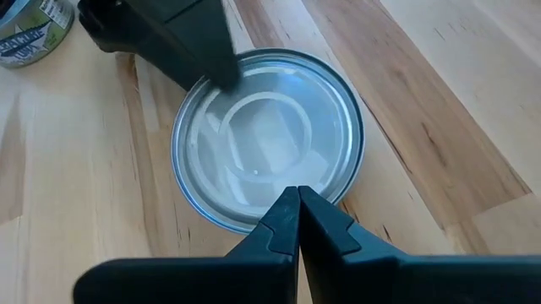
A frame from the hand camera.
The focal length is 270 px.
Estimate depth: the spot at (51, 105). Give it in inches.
6.2 in.
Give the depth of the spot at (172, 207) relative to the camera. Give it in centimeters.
12.3 cm.
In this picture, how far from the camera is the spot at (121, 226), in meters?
0.125 m.
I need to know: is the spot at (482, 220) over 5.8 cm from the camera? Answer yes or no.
Yes.
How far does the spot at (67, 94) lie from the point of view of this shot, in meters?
0.159 m.
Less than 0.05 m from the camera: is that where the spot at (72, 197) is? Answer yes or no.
No.
